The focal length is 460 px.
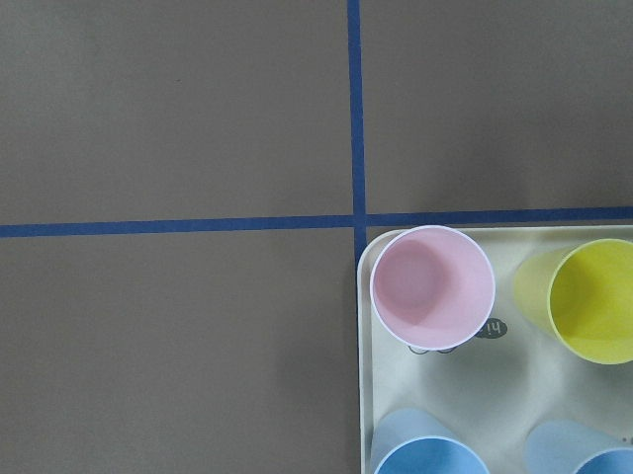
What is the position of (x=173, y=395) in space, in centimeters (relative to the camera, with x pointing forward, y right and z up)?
(37.0, -11.5, -12.6)

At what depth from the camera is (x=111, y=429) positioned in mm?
370

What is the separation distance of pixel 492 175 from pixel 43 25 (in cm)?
39.0

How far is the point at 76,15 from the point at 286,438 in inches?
15.26

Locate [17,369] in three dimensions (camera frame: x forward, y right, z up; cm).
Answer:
(37.3, -24.5, -10.7)

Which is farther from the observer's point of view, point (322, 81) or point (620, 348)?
point (322, 81)

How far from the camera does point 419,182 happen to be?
1.213 feet

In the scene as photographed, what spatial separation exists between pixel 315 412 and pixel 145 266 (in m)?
0.180

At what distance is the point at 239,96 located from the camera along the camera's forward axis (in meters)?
0.374

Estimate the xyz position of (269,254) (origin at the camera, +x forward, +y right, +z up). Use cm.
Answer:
(37.0, -3.8, -1.2)

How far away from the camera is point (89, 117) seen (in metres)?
0.377

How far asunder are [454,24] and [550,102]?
0.327ft

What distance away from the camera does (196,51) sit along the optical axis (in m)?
0.376

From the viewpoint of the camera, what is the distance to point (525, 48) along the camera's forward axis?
1.213 feet

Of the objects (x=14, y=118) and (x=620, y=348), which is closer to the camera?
(x=620, y=348)

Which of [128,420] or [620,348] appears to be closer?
[620,348]

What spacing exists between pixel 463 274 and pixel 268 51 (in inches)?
9.19

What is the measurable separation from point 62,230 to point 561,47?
1.415 feet

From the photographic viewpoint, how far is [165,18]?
377mm

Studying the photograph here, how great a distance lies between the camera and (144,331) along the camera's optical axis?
1.218ft

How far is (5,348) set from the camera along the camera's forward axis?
14.73 inches
